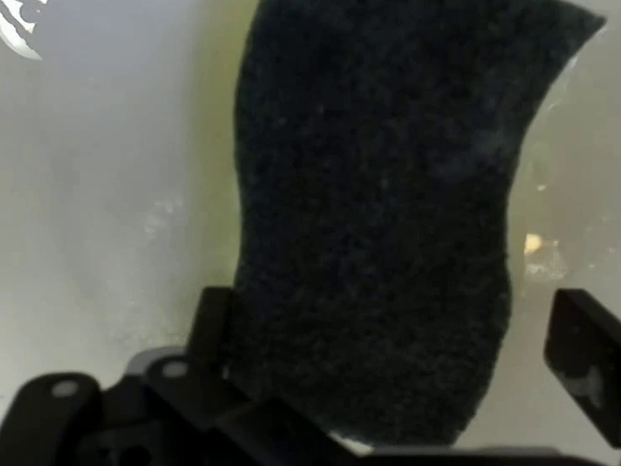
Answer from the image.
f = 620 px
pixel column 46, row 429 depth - 0.095 meters.
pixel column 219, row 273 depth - 0.167 meters.
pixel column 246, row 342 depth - 0.150 meters.
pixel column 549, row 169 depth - 0.172 meters.
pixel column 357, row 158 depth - 0.142 meters.
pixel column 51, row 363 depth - 0.166 meters.
